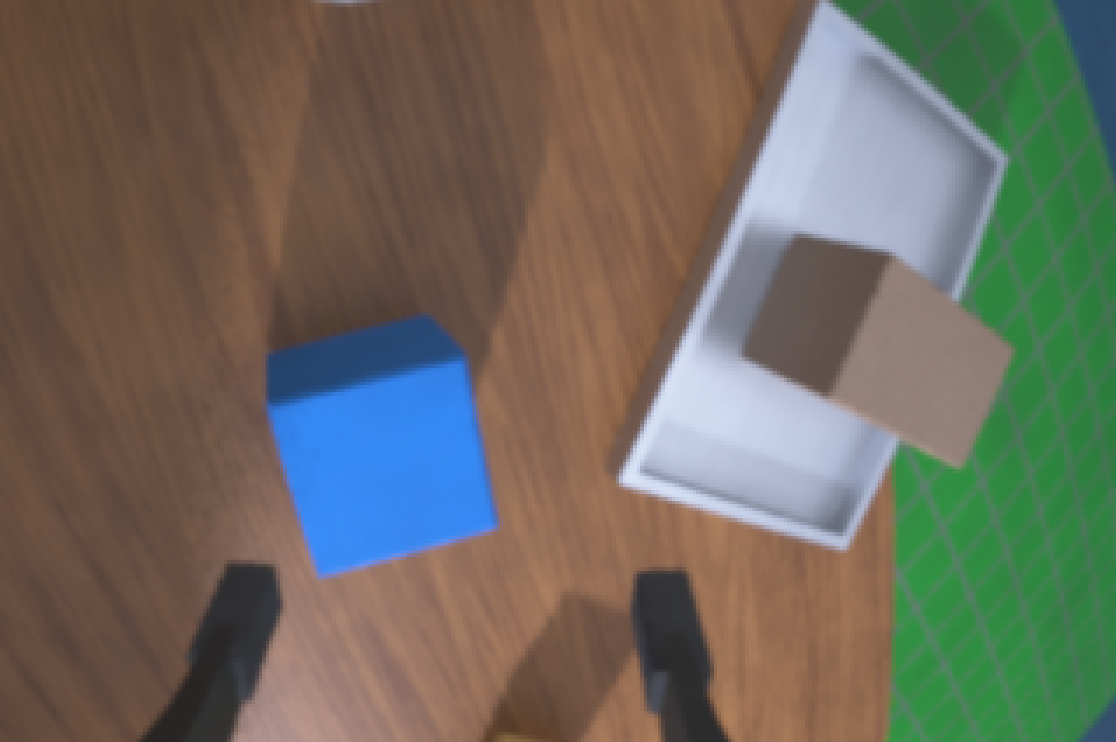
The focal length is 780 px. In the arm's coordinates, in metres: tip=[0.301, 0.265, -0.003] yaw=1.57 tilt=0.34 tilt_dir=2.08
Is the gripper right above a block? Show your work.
Block: at (379, 442)
Going straight down, the gripper lands at: (409, 493)
Error right in the image ≈ -0.006 m
Error up in the image ≈ 0.014 m
Image right, in the arm's axes = (cos(yaw), sin(yaw)) = (cos(1.57), sin(1.57)) = (0.001, 1.000)
Image up, in the arm's axes = (-sin(yaw), cos(yaw)) = (-1.000, 0.001)
Move = error right × image right + error up × image up = -0.006 × (0.001, 1.000) + 0.014 × (-1.000, 0.001) = (-0.014, -0.006) m
Target = tip + move = (0.301, 0.265) + (-0.014, -0.006) = (0.287, 0.259) m
Distance to move = √((-0.014)² + (-0.006)²) = 0.015 m
Lined up (within 0.02 m)? 0.015 < 0.02, so yes
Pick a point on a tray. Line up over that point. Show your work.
Tray: at (823, 180)
Going straight down, the gripper lands at: (409, 493)
Error right in the image ≈ 0.146 m
Error up in the image ≈ 0.071 m
Image right, in the arm's axes = (cos(yaw), sin(yaw)) = (cos(1.57), sin(1.57)) = (0.001, 1.000)
Image up, in the arm's axes = (-sin(yaw), cos(yaw)) = (-1.000, 0.001)
Move = error right × image right + error up × image up = 0.146 × (0.001, 1.000) + 0.071 × (-1.000, 0.001) = (-0.071, 0.146) m
Target = tip + move = (0.301, 0.265) + (-0.071, 0.146) = (0.230, 0.411) m
Distance to move = √((-0.071)² + 0.146²) = 0.162 m
Lined up before moving (within 0.02 m)? 0.162 ≥ 0.02, so no
